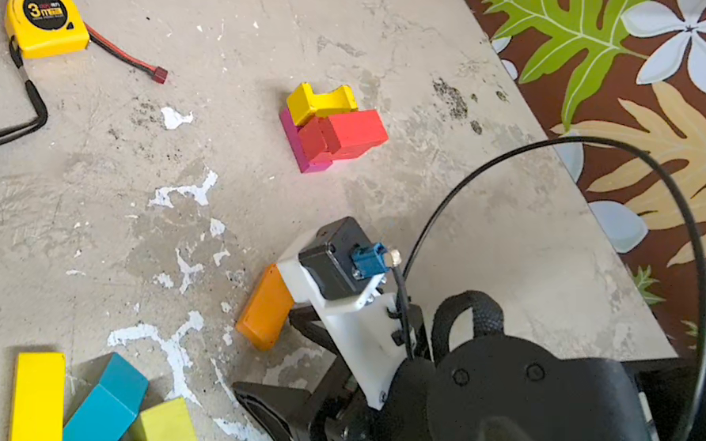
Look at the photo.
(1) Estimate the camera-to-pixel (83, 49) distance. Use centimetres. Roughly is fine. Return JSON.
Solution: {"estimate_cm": 39}
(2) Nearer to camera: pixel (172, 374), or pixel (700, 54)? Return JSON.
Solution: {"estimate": "pixel (172, 374)"}
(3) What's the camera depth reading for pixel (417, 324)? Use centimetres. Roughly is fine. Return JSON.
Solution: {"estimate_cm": 36}
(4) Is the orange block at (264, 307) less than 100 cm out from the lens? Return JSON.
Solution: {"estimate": true}
